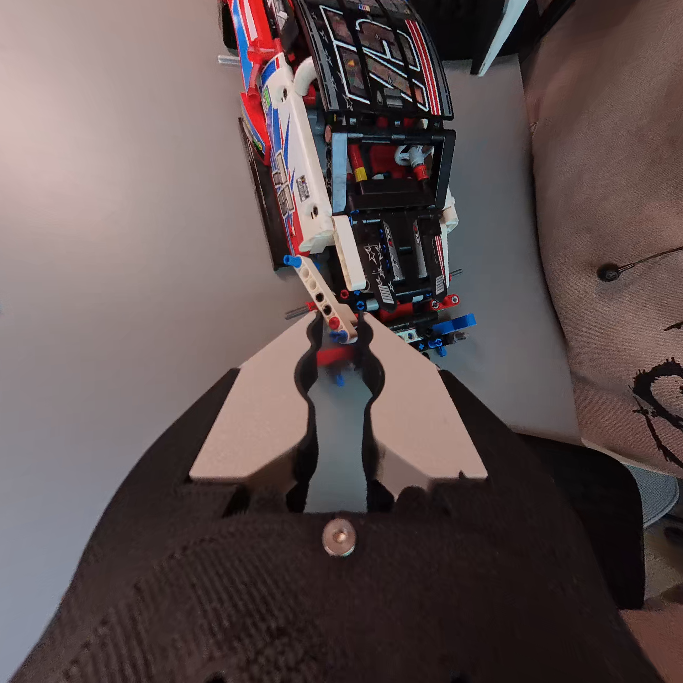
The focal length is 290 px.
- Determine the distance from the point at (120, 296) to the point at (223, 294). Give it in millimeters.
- ~51 millimeters.
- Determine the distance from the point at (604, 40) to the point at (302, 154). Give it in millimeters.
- ~264 millimeters.
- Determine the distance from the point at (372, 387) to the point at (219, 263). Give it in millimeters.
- ~123 millimeters.
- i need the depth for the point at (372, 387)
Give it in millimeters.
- ~106 millimeters.
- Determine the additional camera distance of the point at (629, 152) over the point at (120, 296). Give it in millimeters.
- ~39 millimeters.
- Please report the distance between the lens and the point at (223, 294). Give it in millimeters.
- ~168 millimeters.
